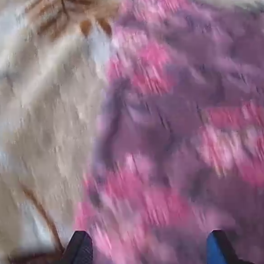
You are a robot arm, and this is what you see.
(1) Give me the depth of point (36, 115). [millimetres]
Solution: Roughly 183 millimetres
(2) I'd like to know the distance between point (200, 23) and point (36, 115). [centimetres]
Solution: Roughly 15.9 centimetres
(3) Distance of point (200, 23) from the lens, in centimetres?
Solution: Roughly 23.2 centimetres
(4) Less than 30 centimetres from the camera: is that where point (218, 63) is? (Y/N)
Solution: Y
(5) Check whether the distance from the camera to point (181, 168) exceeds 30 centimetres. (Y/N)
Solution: N
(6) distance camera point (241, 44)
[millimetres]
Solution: Roughly 224 millimetres
